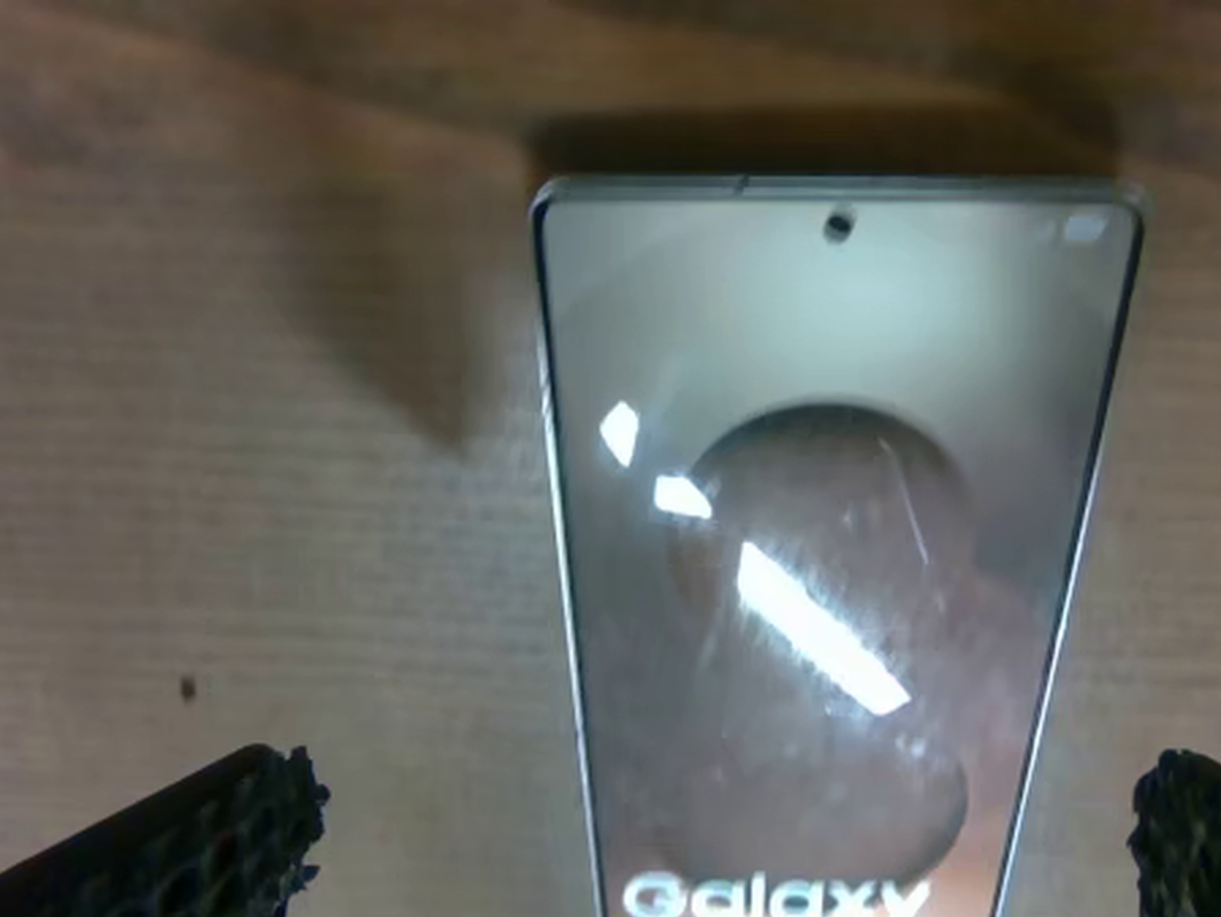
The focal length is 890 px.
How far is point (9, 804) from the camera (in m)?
0.162
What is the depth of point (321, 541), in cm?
13.8
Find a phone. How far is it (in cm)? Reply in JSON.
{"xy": [834, 340], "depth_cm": 11.6}
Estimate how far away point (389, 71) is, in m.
0.107
